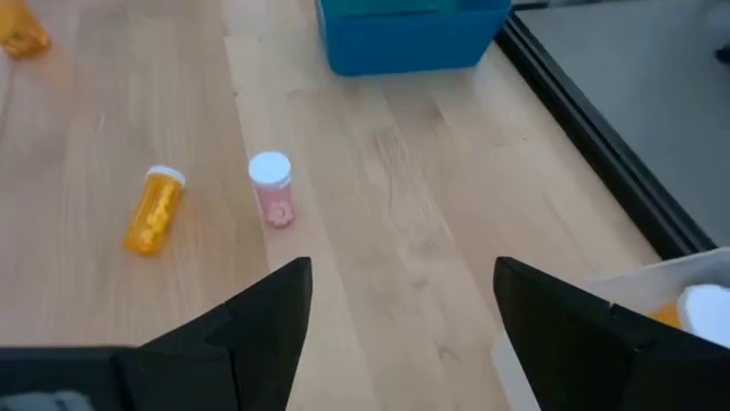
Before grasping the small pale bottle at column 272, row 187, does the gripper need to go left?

yes

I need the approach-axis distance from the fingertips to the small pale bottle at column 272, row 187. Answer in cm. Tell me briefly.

Estimated 12.4 centimetres.

